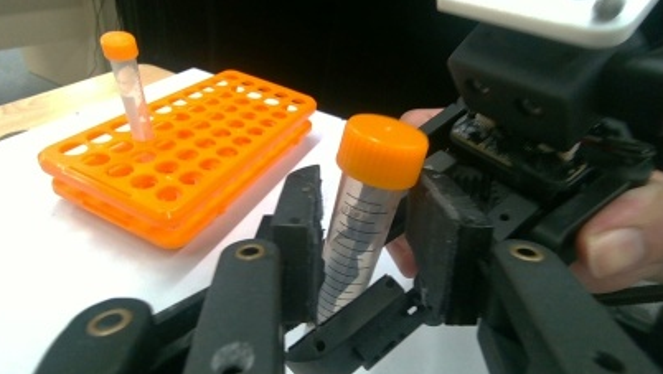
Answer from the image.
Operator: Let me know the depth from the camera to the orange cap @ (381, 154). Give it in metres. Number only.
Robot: 0.088
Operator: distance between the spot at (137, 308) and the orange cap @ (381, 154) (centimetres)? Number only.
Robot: 6.1
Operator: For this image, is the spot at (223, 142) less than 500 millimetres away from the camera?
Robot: Yes.
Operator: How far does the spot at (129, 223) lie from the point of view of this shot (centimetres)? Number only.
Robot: 25.6
